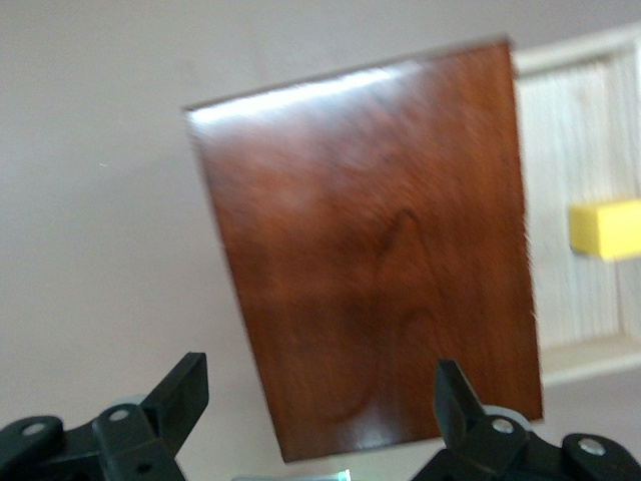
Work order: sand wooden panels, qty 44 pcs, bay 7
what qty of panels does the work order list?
44 pcs
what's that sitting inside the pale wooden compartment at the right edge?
It's a yellow block.
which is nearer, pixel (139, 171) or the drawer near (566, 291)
The drawer near (566, 291).
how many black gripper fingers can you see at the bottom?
Two fingers
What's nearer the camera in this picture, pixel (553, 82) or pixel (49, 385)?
Pixel (553, 82).
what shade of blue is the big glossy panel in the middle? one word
Brown
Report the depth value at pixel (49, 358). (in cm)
58.3 cm.
